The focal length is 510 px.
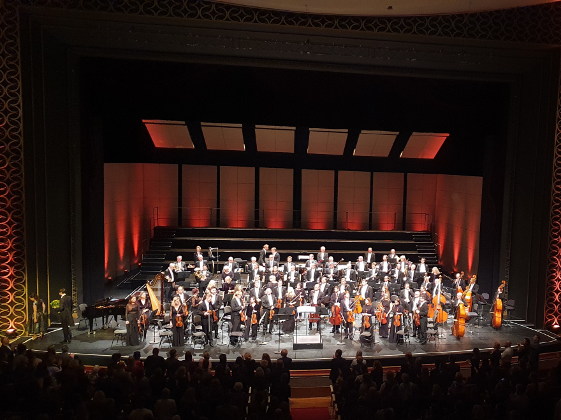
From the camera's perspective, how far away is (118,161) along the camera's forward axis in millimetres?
14285

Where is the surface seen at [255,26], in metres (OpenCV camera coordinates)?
(-0.58, -4.21, 11.66)

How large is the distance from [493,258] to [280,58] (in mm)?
7606

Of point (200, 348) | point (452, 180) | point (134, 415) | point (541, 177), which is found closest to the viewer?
point (134, 415)

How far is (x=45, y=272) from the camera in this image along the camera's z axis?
38.1ft

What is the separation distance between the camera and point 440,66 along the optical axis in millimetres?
12459

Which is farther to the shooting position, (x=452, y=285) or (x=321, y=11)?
(x=452, y=285)

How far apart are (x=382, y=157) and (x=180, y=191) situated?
25.1 feet

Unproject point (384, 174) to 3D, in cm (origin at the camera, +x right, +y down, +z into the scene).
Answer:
(410, -142, 1995)

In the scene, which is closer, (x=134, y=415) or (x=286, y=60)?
(x=134, y=415)

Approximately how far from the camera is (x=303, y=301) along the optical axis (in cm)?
1167

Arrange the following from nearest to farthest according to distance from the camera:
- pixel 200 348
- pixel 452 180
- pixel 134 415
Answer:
pixel 134 415 < pixel 200 348 < pixel 452 180

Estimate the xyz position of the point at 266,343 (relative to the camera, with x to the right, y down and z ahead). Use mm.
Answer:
(-296, 2888, 11005)

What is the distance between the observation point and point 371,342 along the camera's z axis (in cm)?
1098

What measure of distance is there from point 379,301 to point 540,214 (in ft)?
16.1

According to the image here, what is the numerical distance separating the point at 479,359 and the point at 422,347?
2737mm

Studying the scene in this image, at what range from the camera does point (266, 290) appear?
1125cm

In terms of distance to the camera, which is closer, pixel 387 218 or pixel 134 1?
pixel 134 1

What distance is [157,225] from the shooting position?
19122 millimetres

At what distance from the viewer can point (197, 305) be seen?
34.9 feet

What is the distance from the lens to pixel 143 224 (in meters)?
18.6

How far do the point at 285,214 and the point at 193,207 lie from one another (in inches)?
140

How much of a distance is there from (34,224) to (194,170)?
337 inches
